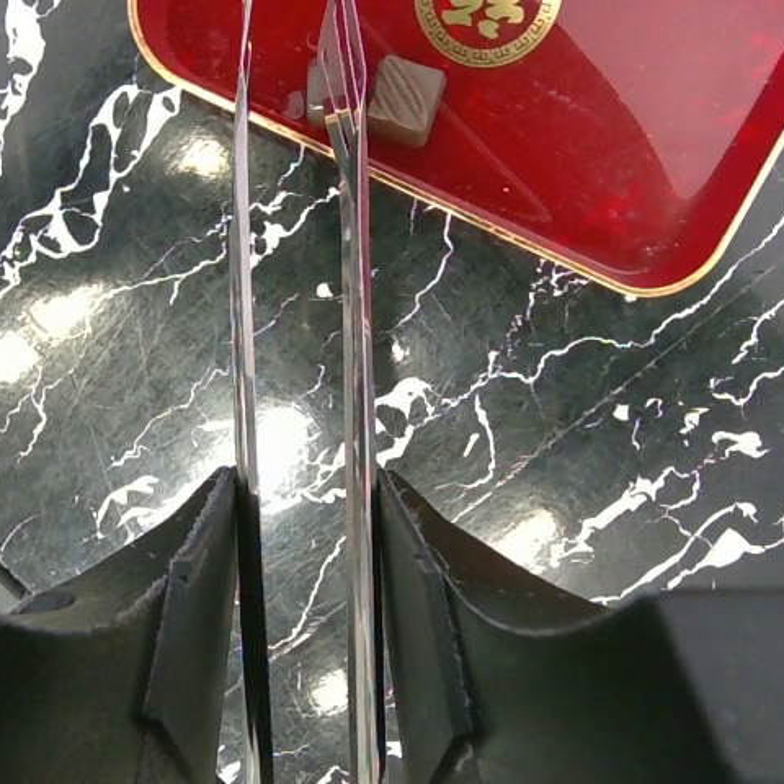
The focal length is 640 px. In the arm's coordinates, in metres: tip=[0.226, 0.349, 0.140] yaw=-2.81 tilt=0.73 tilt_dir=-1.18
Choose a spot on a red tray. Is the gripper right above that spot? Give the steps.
Red tray: pixel (610, 134)
Spot straight below the gripper: (325, 402)
Offset right in the picture ≈ 0.112 m
Offset up in the picture ≈ 0.106 m
Picture right, in the arm's axes = (cos(yaw), sin(yaw)) = (cos(-2.81), sin(-2.81)) = (-0.946, -0.326)
Picture up, in the arm's axes = (-sin(yaw), cos(yaw)) = (0.326, -0.946)
Move = offset right * picture right + offset up * picture up = 0.112 * (-0.946, -0.326) + 0.106 * (0.326, -0.946) = (-0.071, -0.137) m
Goal = tip + move = (0.226, 0.349) + (-0.071, -0.137) = (0.155, 0.212) m
Length of the move = sqrt((-0.071)^2 + (-0.137)^2) = 0.154 m
Lined up (within 0.02 m)? 0.154 >= 0.02, so no
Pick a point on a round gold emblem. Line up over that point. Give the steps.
Round gold emblem: pixel (482, 33)
Spot straight below the gripper: (325, 402)
Offset right in the picture ≈ 0.061 m
Offset up in the picture ≈ 0.144 m
Picture right, in the arm's axes = (cos(yaw), sin(yaw)) = (cos(-2.81), sin(-2.81)) = (-0.946, -0.326)
Picture up, in the arm's axes = (-sin(yaw), cos(yaw)) = (0.326, -0.946)
Move = offset right * picture right + offset up * picture up = 0.061 * (-0.946, -0.326) + 0.144 * (0.326, -0.946) = (-0.011, -0.156) m
Goal = tip + move = (0.226, 0.349) + (-0.011, -0.156) = (0.215, 0.193) m
Length of the move = sqrt((-0.011)^2 + (-0.156)^2) = 0.156 m
Lined up before moving (within 0.02 m)? 0.156 >= 0.02, so no
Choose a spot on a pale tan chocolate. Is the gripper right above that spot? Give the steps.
Pale tan chocolate: pixel (407, 93)
Spot straight below the gripper: (325, 402)
Offset right in the picture ≈ 0.031 m
Offset up in the picture ≈ 0.118 m
Picture right, in the arm's axes = (cos(yaw), sin(yaw)) = (cos(-2.81), sin(-2.81)) = (-0.946, -0.326)
Picture up, in the arm's axes = (-sin(yaw), cos(yaw)) = (0.326, -0.946)
Move = offset right * picture right + offset up * picture up = 0.031 * (-0.946, -0.326) + 0.118 * (0.326, -0.946) = (0.009, -0.122) m
Goal = tip + move = (0.226, 0.349) + (0.009, -0.122) = (0.235, 0.227) m
Length of the move = sqrt(0.009^2 + (-0.122)^2) = 0.122 m
Lined up (within 0.02 m)? 0.122 >= 0.02, so no
